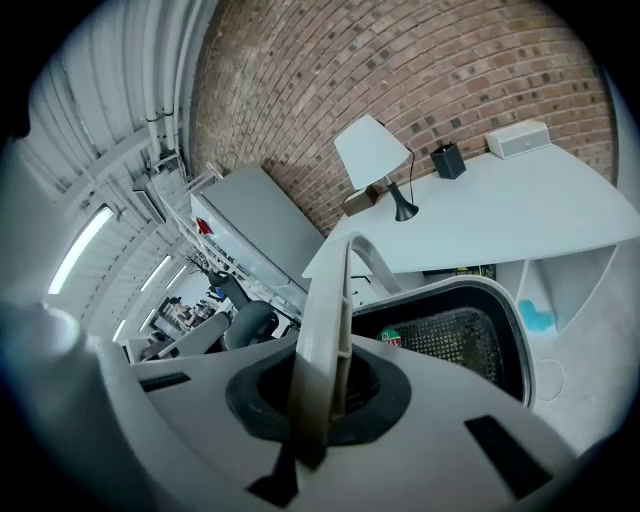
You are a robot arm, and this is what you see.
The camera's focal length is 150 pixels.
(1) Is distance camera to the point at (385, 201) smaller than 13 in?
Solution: Nope
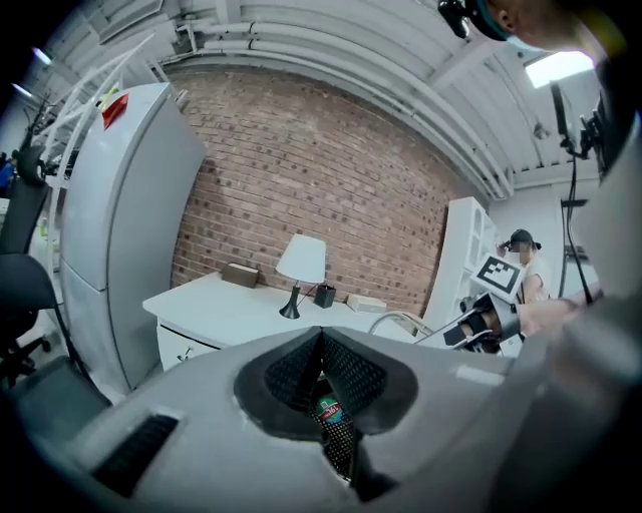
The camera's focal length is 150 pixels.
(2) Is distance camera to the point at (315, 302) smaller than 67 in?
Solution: Yep
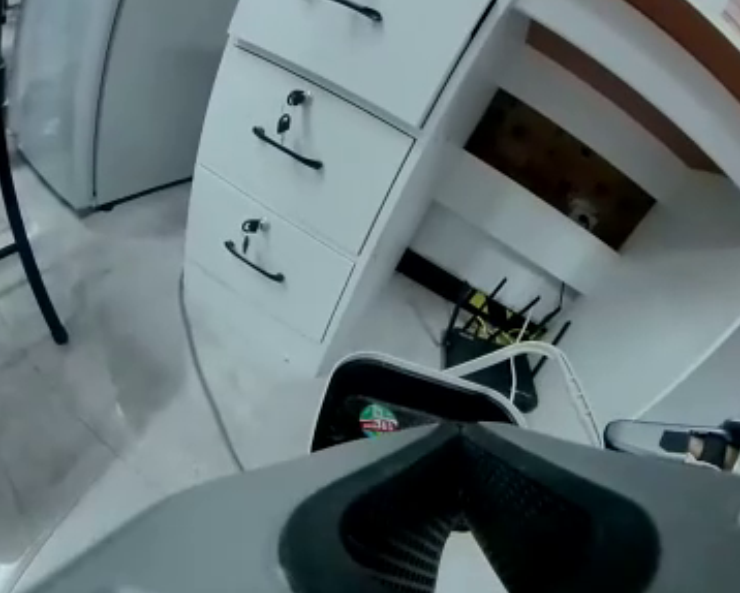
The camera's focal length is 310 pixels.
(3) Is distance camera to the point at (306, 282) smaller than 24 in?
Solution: Yep
